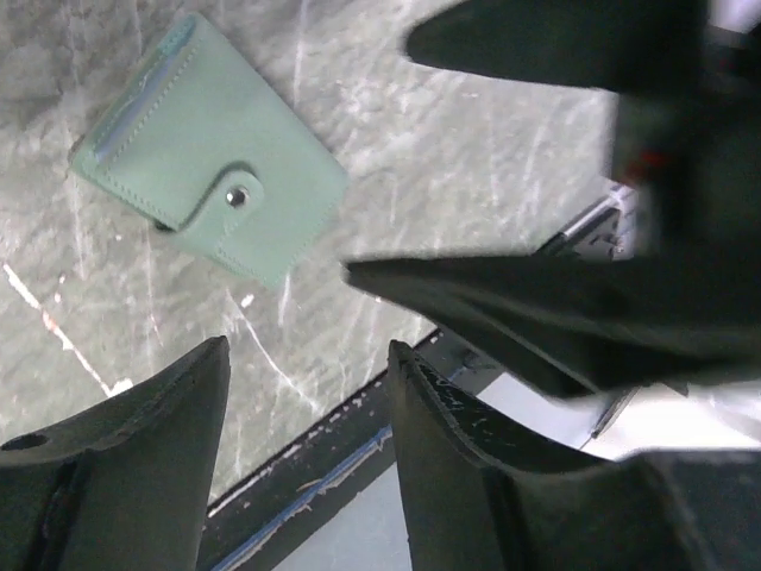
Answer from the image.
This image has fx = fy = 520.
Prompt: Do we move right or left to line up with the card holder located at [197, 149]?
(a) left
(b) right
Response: (a) left

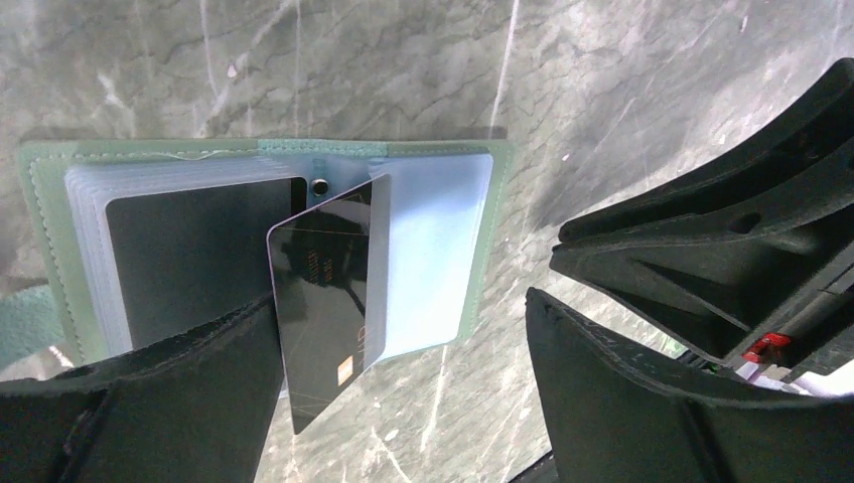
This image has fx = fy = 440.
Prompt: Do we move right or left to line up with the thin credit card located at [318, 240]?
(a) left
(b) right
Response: (a) left

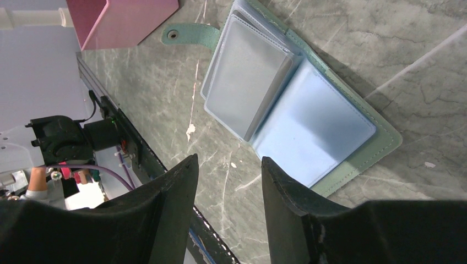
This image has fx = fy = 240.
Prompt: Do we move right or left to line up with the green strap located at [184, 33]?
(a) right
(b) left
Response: (b) left

